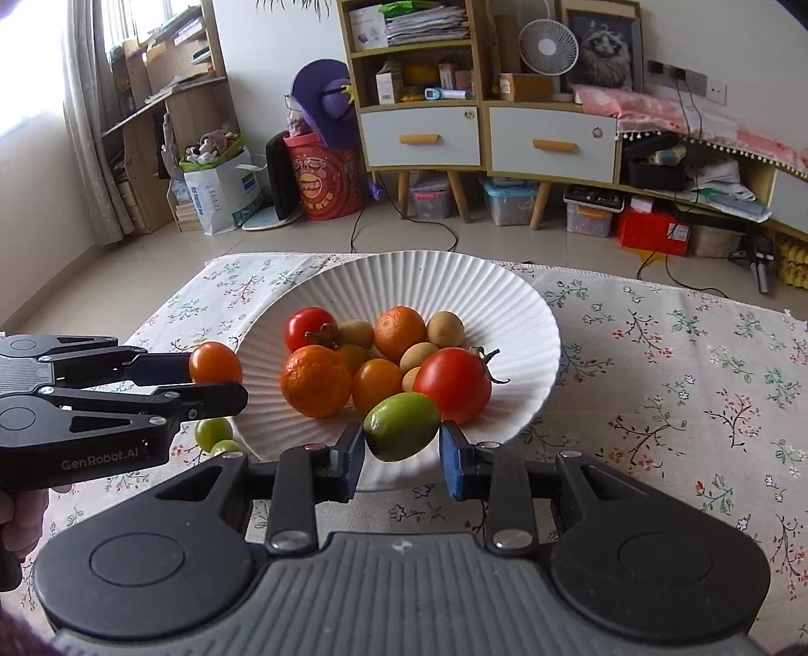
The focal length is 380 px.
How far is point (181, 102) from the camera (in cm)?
119.3
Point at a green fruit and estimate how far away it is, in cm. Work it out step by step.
Position in the image: (402, 427)
Edges: (388, 399), (416, 454)
Span in pixels = sqrt((416 - 388)**2 + (454 - 399)**2) = 62 px
True span ~ 2.3 cm
Depth = focal length * true span / span in pixels = 380 * 2.3 / 62 = 14.1 cm
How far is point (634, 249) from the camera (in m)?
0.96
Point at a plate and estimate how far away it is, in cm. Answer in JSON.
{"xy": [504, 298], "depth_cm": 25.5}
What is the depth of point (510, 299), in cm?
25.1
